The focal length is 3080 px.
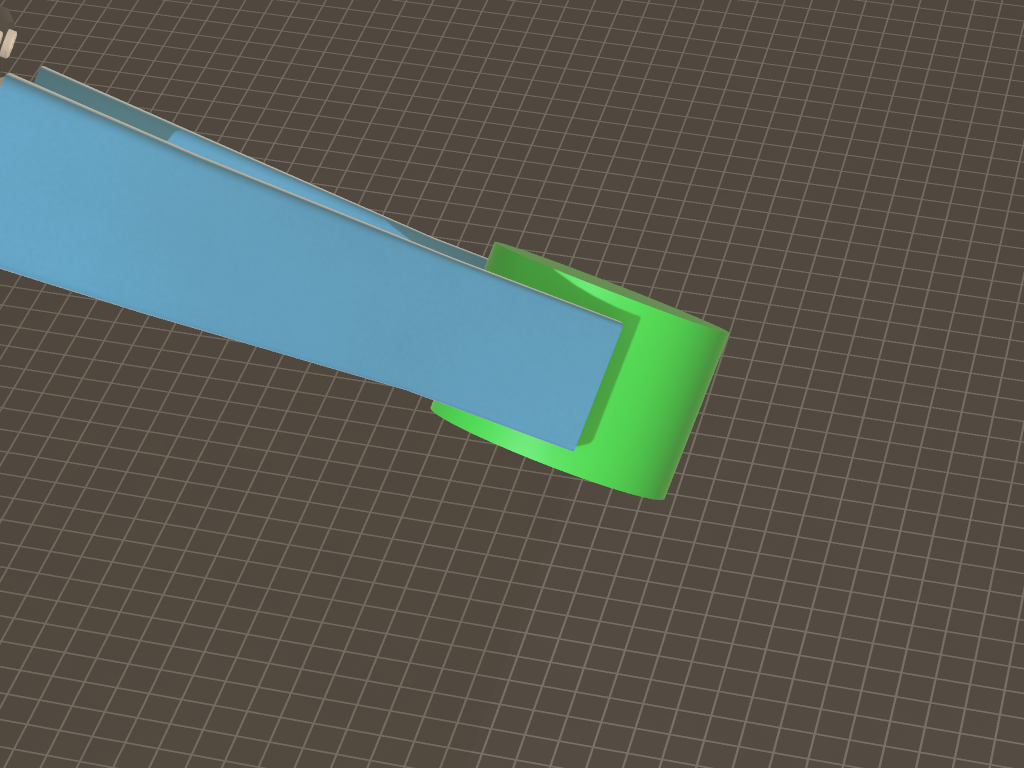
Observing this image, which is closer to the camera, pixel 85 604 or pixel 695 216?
pixel 85 604

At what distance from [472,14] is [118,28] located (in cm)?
26.2

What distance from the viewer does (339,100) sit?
7.234 feet

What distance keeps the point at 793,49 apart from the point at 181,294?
71.21 inches

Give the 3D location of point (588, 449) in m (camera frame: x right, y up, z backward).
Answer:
(0.012, -0.011, -0.502)

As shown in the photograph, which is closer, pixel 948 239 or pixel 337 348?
pixel 337 348

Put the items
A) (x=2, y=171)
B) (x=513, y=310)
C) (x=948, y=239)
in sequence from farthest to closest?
(x=948, y=239), (x=513, y=310), (x=2, y=171)

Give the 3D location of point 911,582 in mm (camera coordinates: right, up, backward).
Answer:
(235, -117, -1813)

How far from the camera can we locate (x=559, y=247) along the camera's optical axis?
2.068 m

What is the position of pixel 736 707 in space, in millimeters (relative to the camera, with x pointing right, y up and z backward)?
(127, -182, -1738)

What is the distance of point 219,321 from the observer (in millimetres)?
473

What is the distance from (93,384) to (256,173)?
1.437 meters

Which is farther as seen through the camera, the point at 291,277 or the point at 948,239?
the point at 948,239

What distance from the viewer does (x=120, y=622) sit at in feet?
5.902

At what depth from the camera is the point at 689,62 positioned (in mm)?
2234

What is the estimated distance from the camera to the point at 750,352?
1979mm

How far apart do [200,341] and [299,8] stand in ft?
1.296

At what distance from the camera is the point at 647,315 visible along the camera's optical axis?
501 millimetres

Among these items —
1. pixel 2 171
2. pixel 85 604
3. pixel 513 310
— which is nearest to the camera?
pixel 2 171

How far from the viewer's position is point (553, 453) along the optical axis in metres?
0.502

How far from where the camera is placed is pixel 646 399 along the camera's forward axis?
50.4 centimetres

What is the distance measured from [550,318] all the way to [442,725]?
4.118 feet
